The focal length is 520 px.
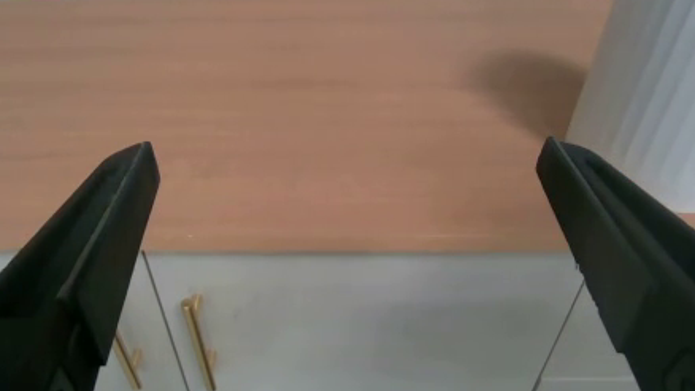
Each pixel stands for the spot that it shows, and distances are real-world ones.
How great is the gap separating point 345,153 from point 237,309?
180 mm

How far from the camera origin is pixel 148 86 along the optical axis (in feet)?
1.988

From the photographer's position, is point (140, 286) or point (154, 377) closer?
point (140, 286)

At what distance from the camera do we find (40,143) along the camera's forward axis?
0.509 meters

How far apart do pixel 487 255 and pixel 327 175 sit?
158 millimetres

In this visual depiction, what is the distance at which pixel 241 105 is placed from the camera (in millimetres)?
573

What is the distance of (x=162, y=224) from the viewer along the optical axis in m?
0.424

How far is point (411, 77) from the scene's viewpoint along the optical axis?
0.634 m

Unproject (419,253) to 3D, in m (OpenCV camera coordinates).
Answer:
(0.057, 0.046, 0.421)

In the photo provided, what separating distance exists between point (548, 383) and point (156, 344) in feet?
1.443

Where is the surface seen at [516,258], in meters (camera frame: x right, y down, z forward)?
(0.138, 0.051, 0.435)

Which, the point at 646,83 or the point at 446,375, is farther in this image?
the point at 446,375

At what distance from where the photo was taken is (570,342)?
0.546 meters

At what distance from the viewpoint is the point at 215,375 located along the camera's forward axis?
56.1 centimetres

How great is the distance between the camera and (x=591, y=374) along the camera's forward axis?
1.967ft

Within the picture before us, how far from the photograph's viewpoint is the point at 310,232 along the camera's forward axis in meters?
0.422

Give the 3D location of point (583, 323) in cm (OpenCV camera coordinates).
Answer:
(22.9, 12.5, 52.0)

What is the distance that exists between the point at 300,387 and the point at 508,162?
33.5 centimetres

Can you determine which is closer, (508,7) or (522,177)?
(522,177)

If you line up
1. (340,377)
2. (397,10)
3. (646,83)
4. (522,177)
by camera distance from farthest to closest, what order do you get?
(397,10) > (340,377) > (522,177) > (646,83)

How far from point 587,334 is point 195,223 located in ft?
1.316

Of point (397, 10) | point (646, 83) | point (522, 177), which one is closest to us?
point (646, 83)

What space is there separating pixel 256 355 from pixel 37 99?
39.3cm
